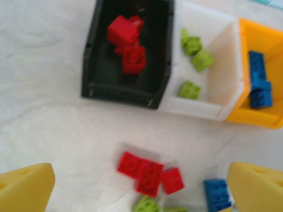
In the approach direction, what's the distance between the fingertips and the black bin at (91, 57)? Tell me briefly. 17.1 centimeters from the fingertips.
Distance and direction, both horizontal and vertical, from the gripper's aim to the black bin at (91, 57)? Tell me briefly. Adjust 6.5 centimeters to the left and 2.9 centimeters up.
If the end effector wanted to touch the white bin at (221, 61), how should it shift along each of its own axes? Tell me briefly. About 15.2 centimeters to the right, 0.7 centimeters up and 25.4 centimeters forward.
